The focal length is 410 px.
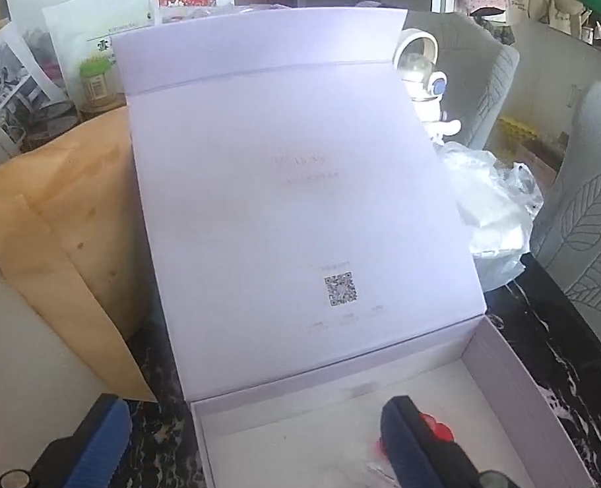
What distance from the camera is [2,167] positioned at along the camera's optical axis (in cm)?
18.5

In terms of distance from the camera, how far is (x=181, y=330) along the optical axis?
0.775 ft

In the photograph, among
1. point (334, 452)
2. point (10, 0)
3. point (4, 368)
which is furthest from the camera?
point (10, 0)

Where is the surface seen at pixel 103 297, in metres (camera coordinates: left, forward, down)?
(0.146, 0.275, 0.038)

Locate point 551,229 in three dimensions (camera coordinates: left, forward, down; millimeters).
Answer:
(-356, 494, -30)

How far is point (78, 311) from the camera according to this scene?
0.22 m

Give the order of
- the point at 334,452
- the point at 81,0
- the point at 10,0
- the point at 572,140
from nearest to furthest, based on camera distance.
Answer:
the point at 334,452, the point at 81,0, the point at 572,140, the point at 10,0

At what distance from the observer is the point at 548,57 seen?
1.80 metres

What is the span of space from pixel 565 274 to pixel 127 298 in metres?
0.53

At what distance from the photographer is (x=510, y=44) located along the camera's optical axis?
176.8 centimetres

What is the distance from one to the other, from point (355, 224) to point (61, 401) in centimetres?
23.4

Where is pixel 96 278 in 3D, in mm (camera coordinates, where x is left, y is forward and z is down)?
(145, 263, 23)

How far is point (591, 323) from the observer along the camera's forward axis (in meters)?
0.43

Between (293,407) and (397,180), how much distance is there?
180 mm

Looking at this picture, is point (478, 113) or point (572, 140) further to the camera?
point (478, 113)

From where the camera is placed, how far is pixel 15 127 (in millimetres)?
420

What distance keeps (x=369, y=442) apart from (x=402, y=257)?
133mm

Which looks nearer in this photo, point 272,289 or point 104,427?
point 104,427

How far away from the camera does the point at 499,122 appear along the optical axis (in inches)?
84.40

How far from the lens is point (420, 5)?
5.758ft

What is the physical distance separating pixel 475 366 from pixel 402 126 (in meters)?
0.20

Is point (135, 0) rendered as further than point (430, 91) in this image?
Yes

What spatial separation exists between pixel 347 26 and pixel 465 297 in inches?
8.83
